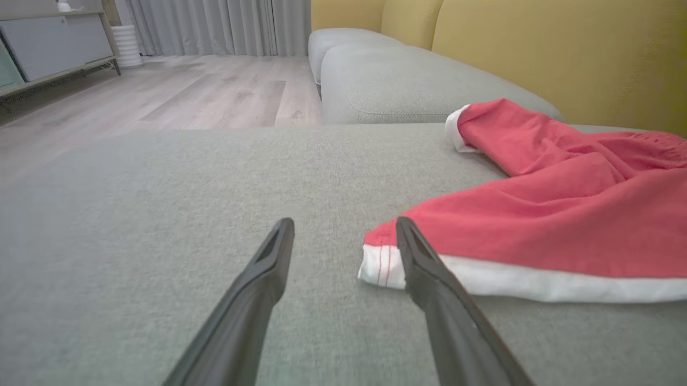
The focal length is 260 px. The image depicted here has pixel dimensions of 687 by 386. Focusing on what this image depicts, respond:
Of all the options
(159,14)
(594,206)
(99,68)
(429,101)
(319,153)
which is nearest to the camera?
(594,206)

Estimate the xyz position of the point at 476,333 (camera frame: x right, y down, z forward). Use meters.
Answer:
(0.031, 0.030, 0.060)

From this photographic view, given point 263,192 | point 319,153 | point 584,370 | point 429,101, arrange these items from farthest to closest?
point 429,101 > point 319,153 > point 263,192 > point 584,370

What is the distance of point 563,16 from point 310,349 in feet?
3.265

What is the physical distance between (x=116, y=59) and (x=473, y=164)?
3125mm

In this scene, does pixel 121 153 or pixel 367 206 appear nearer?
pixel 367 206

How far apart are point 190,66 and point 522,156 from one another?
3.127 m

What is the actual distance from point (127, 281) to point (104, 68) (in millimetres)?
3341

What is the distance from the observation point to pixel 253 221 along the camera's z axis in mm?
196

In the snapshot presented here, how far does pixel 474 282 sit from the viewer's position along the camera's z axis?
0.146m

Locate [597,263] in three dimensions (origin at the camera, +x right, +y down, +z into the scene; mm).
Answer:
(157, 36, 155)

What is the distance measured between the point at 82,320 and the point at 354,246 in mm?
160

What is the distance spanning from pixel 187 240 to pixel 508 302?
0.687ft

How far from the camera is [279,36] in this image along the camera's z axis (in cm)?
305.2

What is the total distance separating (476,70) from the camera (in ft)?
2.794

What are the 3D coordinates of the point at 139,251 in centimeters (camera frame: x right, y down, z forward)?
(-13.7, 3.1, 17.3)

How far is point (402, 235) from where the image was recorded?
9.9 centimetres

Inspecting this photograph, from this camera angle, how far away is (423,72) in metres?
0.725

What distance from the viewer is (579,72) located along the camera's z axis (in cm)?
63.0

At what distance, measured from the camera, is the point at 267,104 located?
161.7 centimetres

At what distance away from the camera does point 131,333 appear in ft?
0.433

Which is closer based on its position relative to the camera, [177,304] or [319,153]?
[177,304]

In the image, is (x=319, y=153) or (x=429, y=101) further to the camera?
(x=429, y=101)
